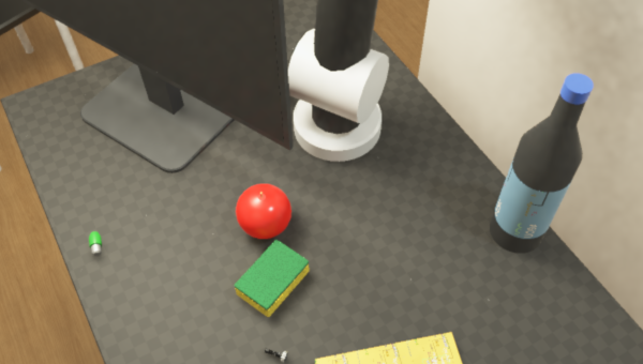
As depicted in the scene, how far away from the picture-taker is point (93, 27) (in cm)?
103.7

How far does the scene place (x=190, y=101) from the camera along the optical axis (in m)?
1.12

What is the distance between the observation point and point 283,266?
0.92 meters

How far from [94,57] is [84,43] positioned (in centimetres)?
9.0

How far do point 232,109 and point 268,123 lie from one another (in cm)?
6.7

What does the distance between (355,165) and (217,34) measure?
1.039ft

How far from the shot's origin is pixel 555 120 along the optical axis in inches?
30.53

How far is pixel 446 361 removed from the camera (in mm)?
856

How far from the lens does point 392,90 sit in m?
1.15

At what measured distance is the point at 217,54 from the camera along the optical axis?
2.883ft

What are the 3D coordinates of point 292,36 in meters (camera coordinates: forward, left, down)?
(1.225, 0.053, -0.259)

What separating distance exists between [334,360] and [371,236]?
19.9 cm

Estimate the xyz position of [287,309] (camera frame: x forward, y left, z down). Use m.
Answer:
(0.913, 0.045, 0.172)

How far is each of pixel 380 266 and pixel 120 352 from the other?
366 millimetres

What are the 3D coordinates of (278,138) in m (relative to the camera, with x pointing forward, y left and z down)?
(0.935, 0.059, -0.059)

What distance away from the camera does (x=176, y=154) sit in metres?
1.06

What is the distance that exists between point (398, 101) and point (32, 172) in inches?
23.22

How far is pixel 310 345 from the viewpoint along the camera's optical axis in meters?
0.88
